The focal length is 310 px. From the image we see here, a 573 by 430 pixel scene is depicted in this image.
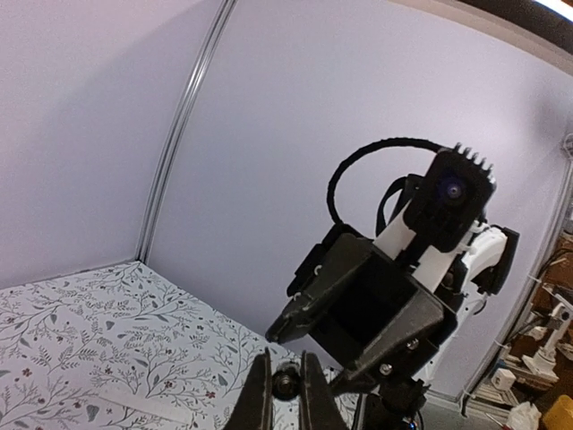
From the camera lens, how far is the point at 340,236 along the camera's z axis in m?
0.18

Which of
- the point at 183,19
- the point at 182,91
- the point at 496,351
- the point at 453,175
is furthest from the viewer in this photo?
the point at 182,91

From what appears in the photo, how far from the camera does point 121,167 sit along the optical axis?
69.8 cm

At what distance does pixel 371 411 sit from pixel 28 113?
2.856 ft

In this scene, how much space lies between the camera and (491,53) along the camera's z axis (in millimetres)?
574

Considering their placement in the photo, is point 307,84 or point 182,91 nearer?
point 307,84

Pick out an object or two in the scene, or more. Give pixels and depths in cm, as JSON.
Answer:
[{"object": "battery", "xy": [286, 383], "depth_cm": 8.6}]

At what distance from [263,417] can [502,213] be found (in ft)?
2.43

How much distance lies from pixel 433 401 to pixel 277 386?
773mm

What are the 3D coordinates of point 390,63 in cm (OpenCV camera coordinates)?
(26.1, -36.3, 65.9)

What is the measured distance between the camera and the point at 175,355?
52.6 cm

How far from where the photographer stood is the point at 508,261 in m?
0.40

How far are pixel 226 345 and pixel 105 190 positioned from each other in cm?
47.2

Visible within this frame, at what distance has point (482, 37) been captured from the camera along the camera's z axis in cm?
57.8

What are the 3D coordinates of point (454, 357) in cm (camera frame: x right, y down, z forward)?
(42.9, 36.9, 62.9)

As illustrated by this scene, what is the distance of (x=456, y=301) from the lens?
0.26m

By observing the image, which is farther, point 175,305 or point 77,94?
point 175,305

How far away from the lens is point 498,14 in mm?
1399
